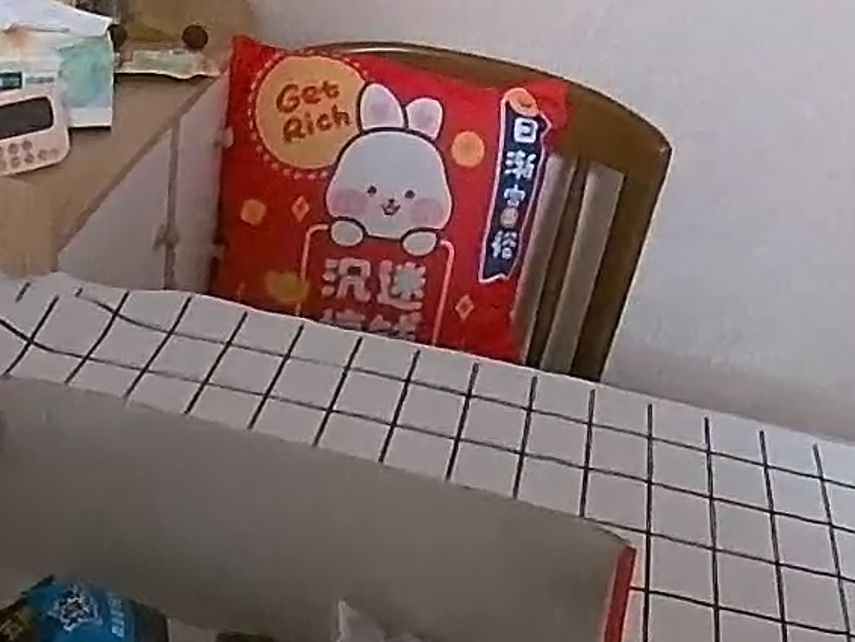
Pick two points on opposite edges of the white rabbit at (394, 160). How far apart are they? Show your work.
Actual span ≈ 13.4 cm
Endpoints: (384, 236), (402, 106)
Apparent span = √((402 - 384)² + (236 - 106)²) = 131 px
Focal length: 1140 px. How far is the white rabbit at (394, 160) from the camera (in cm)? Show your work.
Depth = focal length · actual span / apparent span = 1140 · 13.4 / 131 = 116.6 cm
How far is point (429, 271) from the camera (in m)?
1.143
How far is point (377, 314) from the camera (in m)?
1.160
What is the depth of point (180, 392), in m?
0.648
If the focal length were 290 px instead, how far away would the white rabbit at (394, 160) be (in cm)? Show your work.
Depth = focal length · actual span / apparent span = 290 · 13.4 / 131 = 29.7 cm
